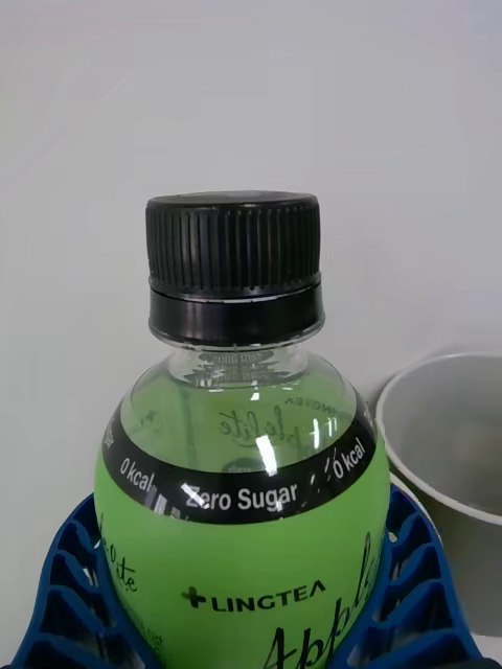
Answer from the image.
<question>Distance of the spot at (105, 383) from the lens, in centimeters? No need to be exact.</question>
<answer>I'd say 29 cm.</answer>
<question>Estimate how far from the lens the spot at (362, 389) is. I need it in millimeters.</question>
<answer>Around 423 mm.</answer>
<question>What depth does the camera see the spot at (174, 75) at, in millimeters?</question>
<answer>I'd say 264 mm.</answer>
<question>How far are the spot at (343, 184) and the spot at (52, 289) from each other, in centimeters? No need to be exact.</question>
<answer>~23 cm</answer>
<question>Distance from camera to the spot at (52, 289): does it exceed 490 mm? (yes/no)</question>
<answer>no</answer>
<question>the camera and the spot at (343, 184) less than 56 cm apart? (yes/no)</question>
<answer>yes</answer>
